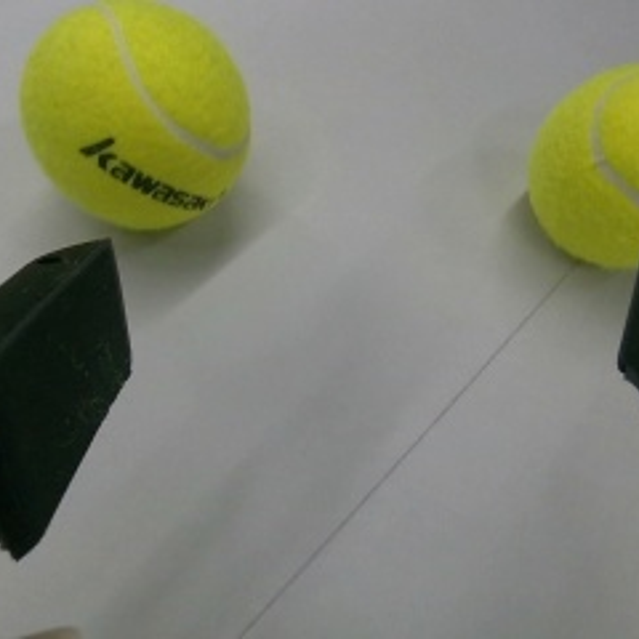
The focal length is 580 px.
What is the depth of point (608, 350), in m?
0.20
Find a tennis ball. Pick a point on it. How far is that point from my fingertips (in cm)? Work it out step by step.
Where the fingertips would meet: at (363, 294), depth ≈ 10.8 cm
Tennis ball: at (131, 86), depth ≈ 14.7 cm
Forward = object depth - fingertip depth = 14.7 - 10.8 = 3.9 cm
Right of the fingertips ≈ -5.7 cm
Down from the fingertips ≈ -5.5 cm
Distance = √(forward² + right² + down²) = √(3.9² + (-5.7)² + (-5.5)²) = 8.8 cm
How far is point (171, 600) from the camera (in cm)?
14.4
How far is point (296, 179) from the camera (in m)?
0.22
